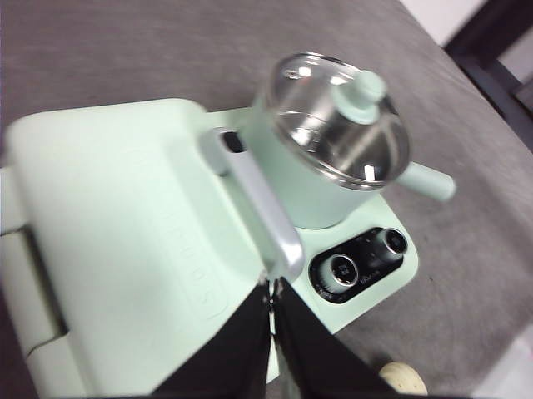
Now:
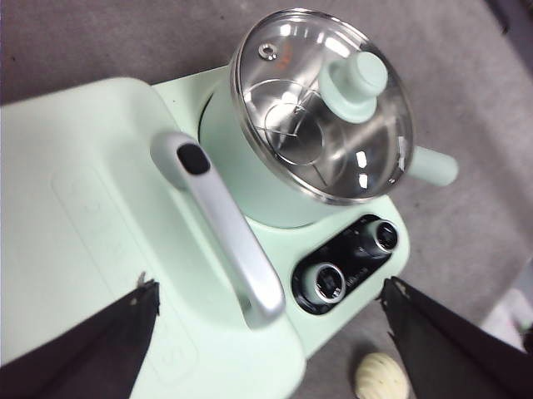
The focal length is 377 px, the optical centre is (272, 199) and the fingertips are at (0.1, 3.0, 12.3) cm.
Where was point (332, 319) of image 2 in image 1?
[348, 308]
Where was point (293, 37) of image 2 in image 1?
[309, 76]
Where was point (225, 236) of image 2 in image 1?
[257, 200]
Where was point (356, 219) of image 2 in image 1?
[367, 230]
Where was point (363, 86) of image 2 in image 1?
[366, 92]
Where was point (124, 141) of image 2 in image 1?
[179, 139]
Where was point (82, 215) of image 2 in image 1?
[145, 182]
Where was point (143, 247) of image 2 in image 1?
[189, 213]
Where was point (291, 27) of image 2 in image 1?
[307, 69]
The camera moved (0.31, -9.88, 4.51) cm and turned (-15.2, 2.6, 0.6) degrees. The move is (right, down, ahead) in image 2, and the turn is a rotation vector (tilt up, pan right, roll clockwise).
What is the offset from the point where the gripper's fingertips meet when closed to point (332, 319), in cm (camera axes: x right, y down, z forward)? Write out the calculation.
In image 1: (348, 308)
Lens distortion: small
Without the rotation = (348, 308) rotated by (15.2, -2.6, -0.6) degrees = (328, 204)
Parallax in y = 204 − 319 = -115 px
Pixels from centre = 204 − 199 = 5 px
Depth = (focal length × move down − pixels from centre × move ahead) / parallax = (377 × (-9.88) − 5 × 4.51) / (-115) = (-3724.76 − 22.55) / (-115) = -3747.31 / (-115) = 32.6 cm
Right of the camera = (x − centre x) × depth / focal length = (332 − 272) × 32.6 / 377 = 5.2 cm
Down from the camera = (y − centre y) × depth / focal length = (319 − 199) × 32.6 / 377 = 10.4 cm
Offset = (right, down, depth) − fingertips = (5.2, 10.4, 32.6) − (0.1, 3.0, 12.3) = (5.1, 7.4, 20.3) cm
Would closing now pinch that exact spot? no
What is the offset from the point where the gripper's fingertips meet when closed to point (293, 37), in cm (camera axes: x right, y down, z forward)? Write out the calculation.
In image 1: (309, 76)
Lens distortion: small
Without the rotation = (309, 76) rotated by (15.2, -2.6, -0.6) degrees = (294, -48)
Parallax in y = -48 − 37 = -85 px
Pixels from centre = -48 − 199 = -247 px
Depth = (focal length × move down − pixels from centre × move ahead) / parallax = (377 × (-9.88) − (-247) × 4.51) / (-85) = (-3724.76 − (-1113.97)) / (-85) = -2610.79 / (-85) = 30.7 cm
Right of the camera = (x − centre x) × depth / focal length = (293 − 272) × 30.7 / 377 = 1.7 cm
Down from the camera = (y − centre y) × depth / focal length = (37 − 199) × 30.7 / 377 = -13.2 cm
Offset = (right, down, depth) − fingertips = (1.7, -13.2, 30.7) − (0.1, 3.0, 12.3) = (1.6, -16.2, 18.4) cm
Would closing now pinch that exact spot? no
